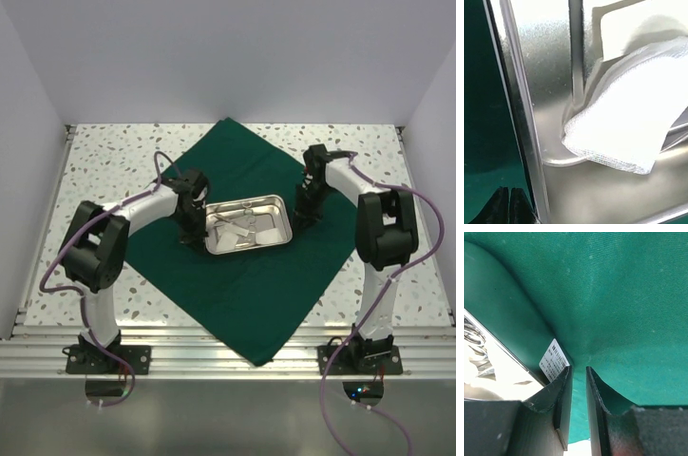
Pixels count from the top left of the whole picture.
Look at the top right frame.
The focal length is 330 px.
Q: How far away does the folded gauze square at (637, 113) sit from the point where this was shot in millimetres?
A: 138
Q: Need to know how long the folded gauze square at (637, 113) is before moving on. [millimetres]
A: 59
